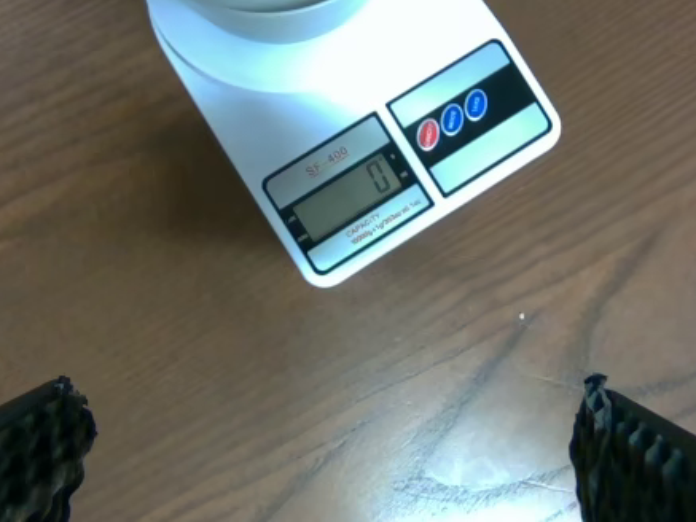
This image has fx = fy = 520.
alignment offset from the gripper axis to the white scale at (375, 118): 2.0 centimeters to the right, 1.2 centimeters up.
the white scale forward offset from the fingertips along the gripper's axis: 18.5 centimeters.
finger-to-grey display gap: 17.0 centimeters.
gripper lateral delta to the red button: 4.7 centimeters to the right.
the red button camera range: 25.7 centimeters.
